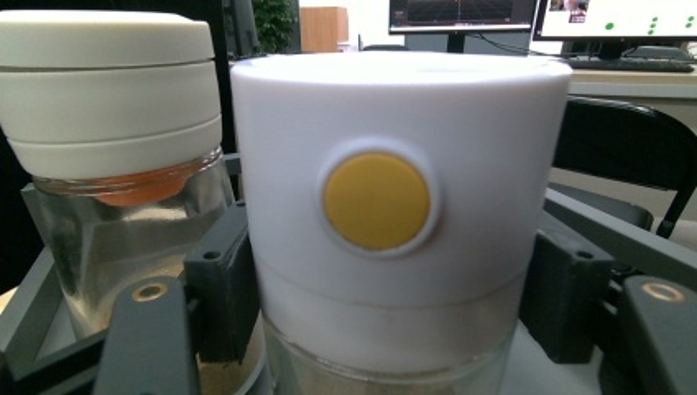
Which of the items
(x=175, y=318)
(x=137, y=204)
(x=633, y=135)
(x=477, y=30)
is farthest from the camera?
(x=477, y=30)

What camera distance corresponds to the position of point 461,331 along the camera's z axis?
67mm

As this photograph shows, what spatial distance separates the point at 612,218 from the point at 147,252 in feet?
0.863

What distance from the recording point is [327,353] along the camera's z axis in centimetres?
7.0

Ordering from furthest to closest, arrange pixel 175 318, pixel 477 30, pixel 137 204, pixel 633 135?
1. pixel 477 30
2. pixel 633 135
3. pixel 137 204
4. pixel 175 318

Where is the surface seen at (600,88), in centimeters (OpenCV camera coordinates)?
(84.1, -36.4, 118.0)

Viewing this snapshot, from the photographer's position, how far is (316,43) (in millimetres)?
3524

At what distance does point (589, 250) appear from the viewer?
72 millimetres

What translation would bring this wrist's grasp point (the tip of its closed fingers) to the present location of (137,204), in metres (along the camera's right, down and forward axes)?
(-0.080, -0.004, 0.008)

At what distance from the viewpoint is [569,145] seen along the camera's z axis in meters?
0.765

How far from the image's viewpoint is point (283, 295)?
2.79 inches

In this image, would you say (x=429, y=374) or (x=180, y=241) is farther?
(x=180, y=241)

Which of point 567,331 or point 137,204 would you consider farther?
point 137,204

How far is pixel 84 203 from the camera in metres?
0.115

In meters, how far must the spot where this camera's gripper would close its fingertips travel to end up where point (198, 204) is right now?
0.065

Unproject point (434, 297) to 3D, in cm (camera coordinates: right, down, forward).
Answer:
(1.5, 1.7, 6.2)

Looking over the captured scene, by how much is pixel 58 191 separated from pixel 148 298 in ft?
0.257

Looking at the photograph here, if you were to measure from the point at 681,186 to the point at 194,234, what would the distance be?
0.831m

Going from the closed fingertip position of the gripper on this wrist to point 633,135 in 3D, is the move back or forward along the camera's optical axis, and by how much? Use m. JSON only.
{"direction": "forward", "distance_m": 0.551}

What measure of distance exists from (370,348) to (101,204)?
0.334 ft

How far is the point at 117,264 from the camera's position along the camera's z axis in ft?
0.405

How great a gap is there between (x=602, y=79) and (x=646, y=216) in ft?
1.779

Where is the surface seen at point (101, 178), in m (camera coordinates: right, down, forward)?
(-0.079, -0.006, 0.113)

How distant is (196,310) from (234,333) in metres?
0.010

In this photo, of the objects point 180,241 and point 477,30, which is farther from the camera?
point 477,30

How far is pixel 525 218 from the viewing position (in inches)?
2.48

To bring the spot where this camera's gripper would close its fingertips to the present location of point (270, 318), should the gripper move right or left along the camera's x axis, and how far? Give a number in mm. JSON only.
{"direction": "left", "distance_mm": 26}
